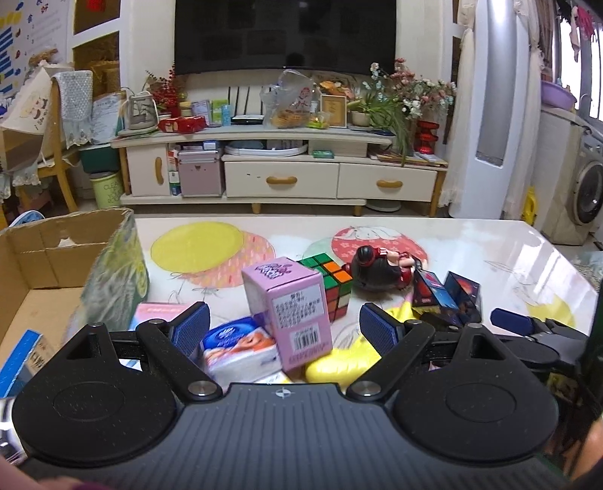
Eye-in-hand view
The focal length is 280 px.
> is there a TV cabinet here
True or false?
True
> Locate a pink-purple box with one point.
288,305
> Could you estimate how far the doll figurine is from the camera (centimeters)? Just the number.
27.8
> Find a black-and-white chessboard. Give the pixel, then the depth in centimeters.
Black-and-white chessboard not visible
